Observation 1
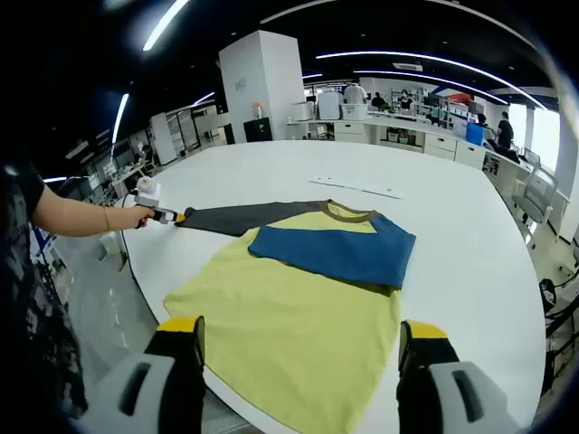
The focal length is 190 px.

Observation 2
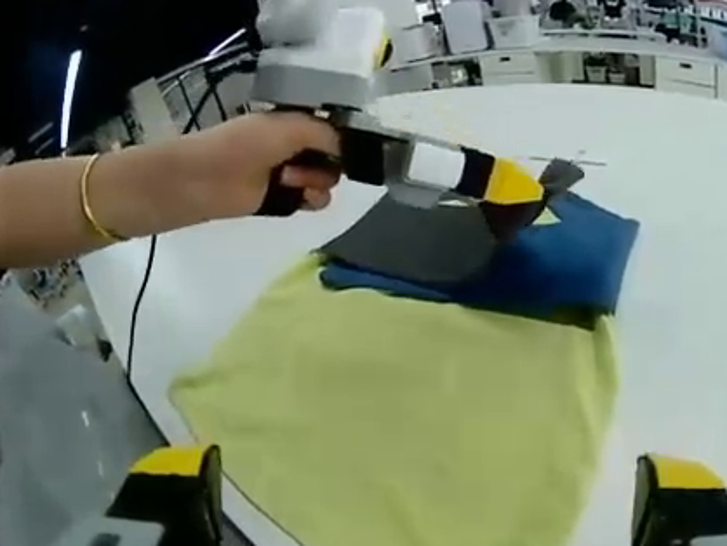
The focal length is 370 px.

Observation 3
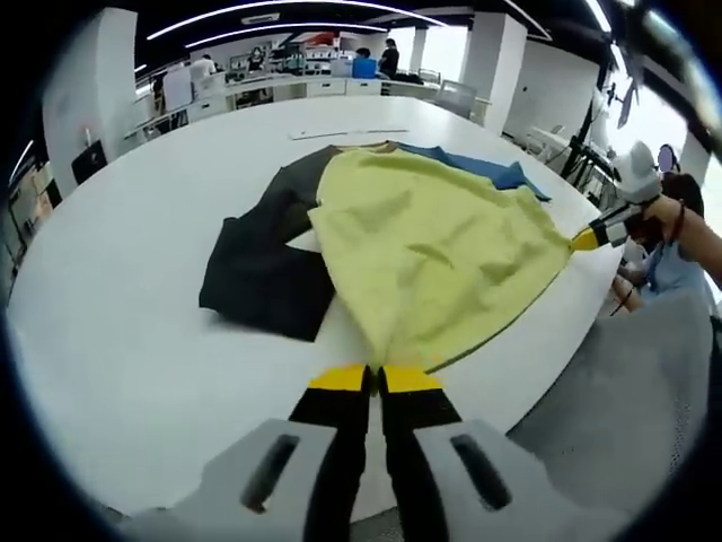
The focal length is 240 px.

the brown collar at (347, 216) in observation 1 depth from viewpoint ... 423 mm
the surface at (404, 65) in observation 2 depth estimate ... 2469 mm
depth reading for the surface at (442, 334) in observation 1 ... 69 mm
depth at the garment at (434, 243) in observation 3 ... 228 mm
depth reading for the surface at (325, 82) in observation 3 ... 1753 mm
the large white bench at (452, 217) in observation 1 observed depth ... 374 mm
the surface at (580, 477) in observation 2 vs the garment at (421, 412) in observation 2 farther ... the garment at (421, 412) in observation 2
